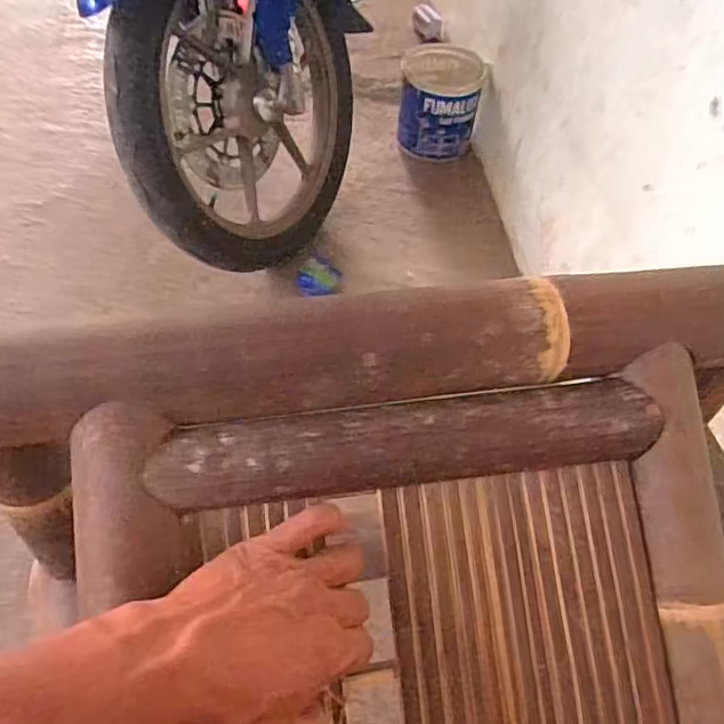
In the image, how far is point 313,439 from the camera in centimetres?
39.8

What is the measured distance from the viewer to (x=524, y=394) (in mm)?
425

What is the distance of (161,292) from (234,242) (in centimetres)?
19.8

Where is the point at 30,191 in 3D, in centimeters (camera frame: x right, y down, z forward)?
(-68.0, -35.0, 135.2)

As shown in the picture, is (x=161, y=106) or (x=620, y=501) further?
(x=161, y=106)

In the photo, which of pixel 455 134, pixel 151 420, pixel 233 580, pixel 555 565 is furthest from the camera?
pixel 455 134

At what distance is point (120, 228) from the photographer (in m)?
1.291

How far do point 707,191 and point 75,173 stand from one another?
1.182m

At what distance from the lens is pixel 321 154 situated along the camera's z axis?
1.264 meters

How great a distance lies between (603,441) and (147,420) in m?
0.284

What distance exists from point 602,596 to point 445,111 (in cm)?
115.9

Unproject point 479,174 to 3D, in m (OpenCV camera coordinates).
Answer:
(0.263, -0.422, 1.481)

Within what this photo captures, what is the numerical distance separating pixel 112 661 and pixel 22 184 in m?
1.329

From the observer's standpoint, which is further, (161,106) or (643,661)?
(161,106)

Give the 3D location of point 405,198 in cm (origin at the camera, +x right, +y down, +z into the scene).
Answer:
(9.6, -35.8, 144.1)

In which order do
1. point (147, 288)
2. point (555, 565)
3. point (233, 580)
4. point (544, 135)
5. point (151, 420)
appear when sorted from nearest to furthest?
1. point (233, 580)
2. point (151, 420)
3. point (555, 565)
4. point (544, 135)
5. point (147, 288)

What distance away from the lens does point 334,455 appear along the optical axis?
0.399 metres

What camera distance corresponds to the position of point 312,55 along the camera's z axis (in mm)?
1179

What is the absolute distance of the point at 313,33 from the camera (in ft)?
3.794

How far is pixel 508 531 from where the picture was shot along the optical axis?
418mm

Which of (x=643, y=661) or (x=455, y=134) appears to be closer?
(x=643, y=661)

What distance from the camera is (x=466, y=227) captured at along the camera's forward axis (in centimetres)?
139.7

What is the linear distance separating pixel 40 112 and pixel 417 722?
1498mm
